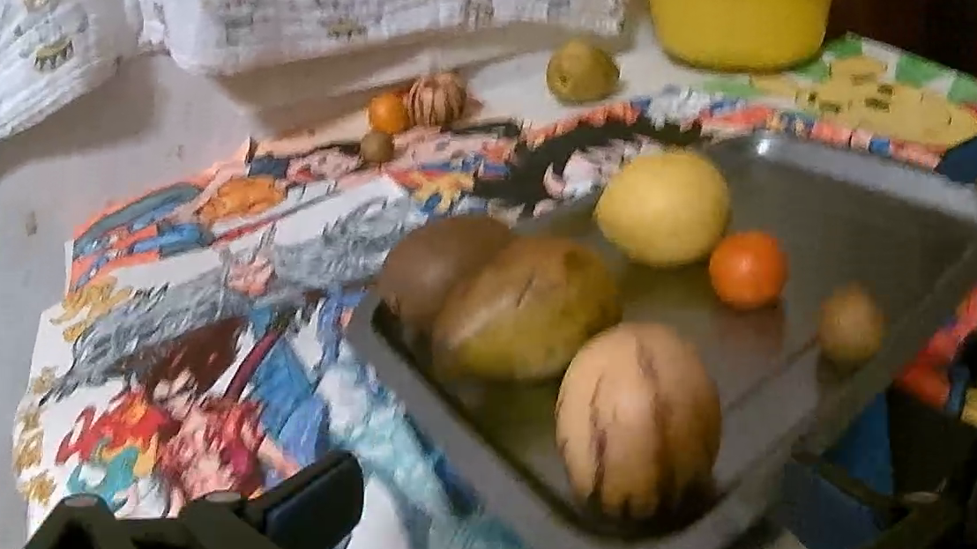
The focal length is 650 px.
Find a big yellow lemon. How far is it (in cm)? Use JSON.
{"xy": [662, 209], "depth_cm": 28.3}
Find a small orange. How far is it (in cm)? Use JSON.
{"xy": [748, 268], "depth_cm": 26.2}
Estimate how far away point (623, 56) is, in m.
0.658
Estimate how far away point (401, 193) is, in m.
0.408
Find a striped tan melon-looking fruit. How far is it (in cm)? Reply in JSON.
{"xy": [637, 419], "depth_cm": 16.9}
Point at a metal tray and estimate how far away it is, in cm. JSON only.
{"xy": [874, 209], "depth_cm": 33.7}
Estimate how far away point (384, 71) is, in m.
0.526
